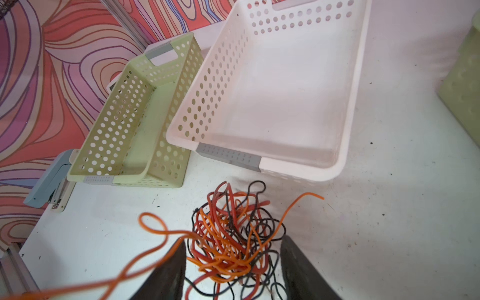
As pictured, are the gripper fingers to the left or the right of the pale green basket at (127, 154)?

Right.

Given the pale green basket at (127, 154), is the white basket at (264, 116) left or right of it in the image?

Right.

Looking at this image, if the gripper moves 300 mm forward, will the fingertips stop short of the white basket at (264, 116)?

No.

i'm wondering: would 600 mm forward take the fingertips past the pale green basket at (127, 154)?

Yes.

